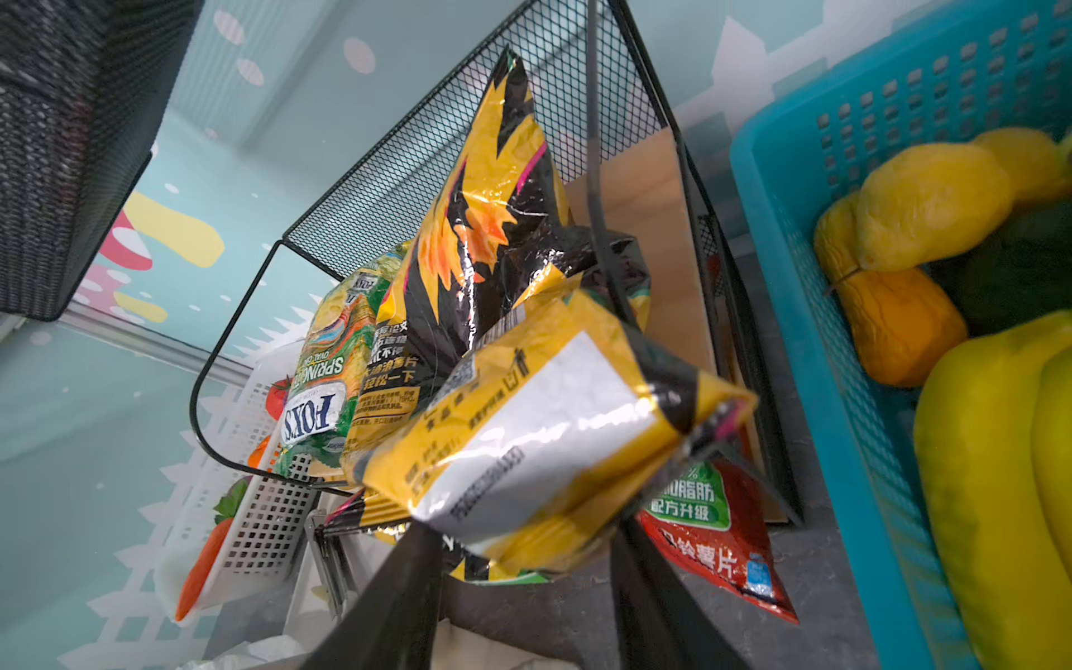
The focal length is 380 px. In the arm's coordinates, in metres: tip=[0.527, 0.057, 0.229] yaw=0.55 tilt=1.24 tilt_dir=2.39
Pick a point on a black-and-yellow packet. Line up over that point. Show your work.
Black-and-yellow packet: at (539, 429)
Where the gripper would land: (523, 535)
Gap right in the picture ≈ 0.022 m
Gap up in the picture ≈ 0.012 m
Picture right, in the arm's axes = (cos(yaw), sin(yaw)) = (cos(0.55), sin(0.55)) = (0.853, 0.523)
Picture up, in the arm's axes = (-sin(yaw), cos(yaw)) = (-0.523, 0.853)
Move = gap right × picture right + gap up × picture up = 0.022 × (0.853, 0.523) + 0.012 × (-0.523, 0.853) = (0.012, 0.022) m
New position = tip + move = (0.527, 0.057) + (0.012, 0.022) = (0.539, 0.079) m
Distance to move = √(0.012² + 0.022²) = 0.025 m
Lined up to begin with (within 0.02 m)? 0.025 ≥ 0.02, so no
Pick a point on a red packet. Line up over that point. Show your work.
Red packet: at (713, 534)
Where the gripper would land: (523, 535)
Gap right in the picture ≈ 0.011 m
Gap up in the picture ≈ 0.020 m
Picture right, in the arm's axes = (cos(yaw), sin(yaw)) = (cos(0.55), sin(0.55)) = (0.853, 0.523)
Picture up, in the arm's axes = (-sin(yaw), cos(yaw)) = (-0.523, 0.853)
Move = gap right × picture right + gap up × picture up = 0.011 × (0.853, 0.523) + 0.020 × (-0.523, 0.853) = (-0.001, 0.023) m
New position = tip + move = (0.527, 0.057) + (-0.001, 0.023) = (0.526, 0.080) m
Distance to move = √((-0.001)² + 0.023²) = 0.023 m
Lined up to begin with (within 0.02 m)? 0.023 ≥ 0.02, so no
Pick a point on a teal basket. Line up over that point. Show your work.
Teal basket: at (905, 98)
Where the gripper would land: (523, 535)
Gap right in the picture ≈ 0.186 m
Gap up in the picture ≈ 0.212 m
Picture right, in the arm's axes = (cos(yaw), sin(yaw)) = (cos(0.55), sin(0.55)) = (0.853, 0.523)
Picture up, in the arm's axes = (-sin(yaw), cos(yaw)) = (-0.523, 0.853)
Move = gap right × picture right + gap up × picture up = 0.186 × (0.853, 0.523) + 0.212 × (-0.523, 0.853) = (0.048, 0.278) m
New position = tip + move = (0.527, 0.057) + (0.048, 0.278) = (0.575, 0.335) m
Distance to move = √(0.048² + 0.278²) = 0.282 m
Lined up to begin with (within 0.02 m)? 0.282 ≥ 0.02, so no
